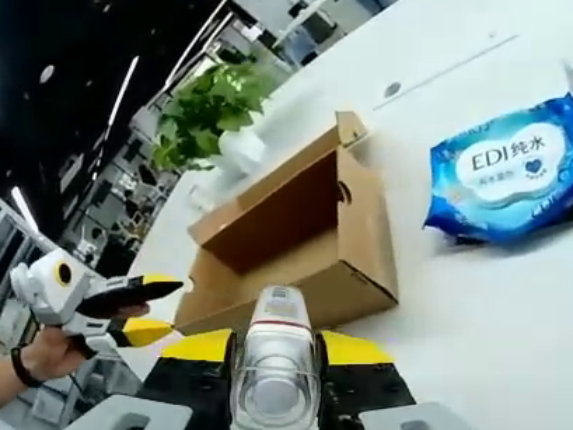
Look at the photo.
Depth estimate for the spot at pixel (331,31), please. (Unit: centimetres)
403.2
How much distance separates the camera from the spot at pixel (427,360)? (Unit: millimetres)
199
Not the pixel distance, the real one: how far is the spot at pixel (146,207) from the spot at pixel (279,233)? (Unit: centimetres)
540.0
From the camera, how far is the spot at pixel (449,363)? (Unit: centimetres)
18.3
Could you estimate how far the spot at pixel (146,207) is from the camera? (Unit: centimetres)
515.0
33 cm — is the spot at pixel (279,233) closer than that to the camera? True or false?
false
